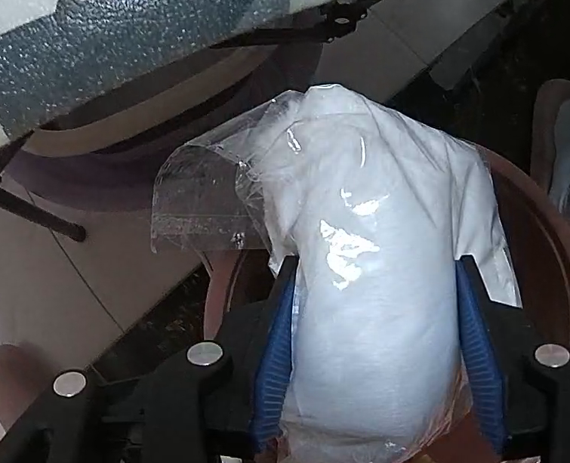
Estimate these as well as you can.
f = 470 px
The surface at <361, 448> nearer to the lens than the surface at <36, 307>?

yep

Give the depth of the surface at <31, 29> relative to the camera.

130 millimeters

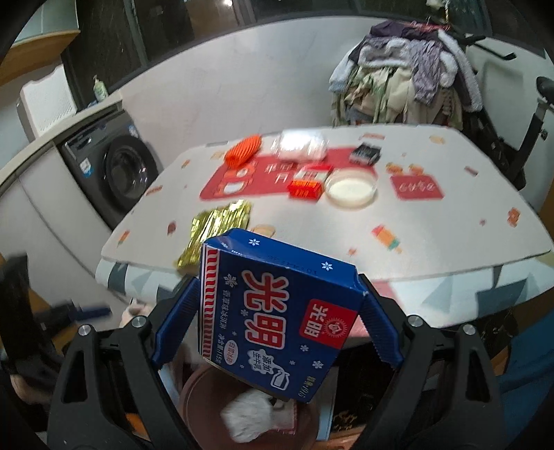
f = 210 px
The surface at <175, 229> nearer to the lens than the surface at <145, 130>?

yep

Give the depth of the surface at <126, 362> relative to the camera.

45 millimeters

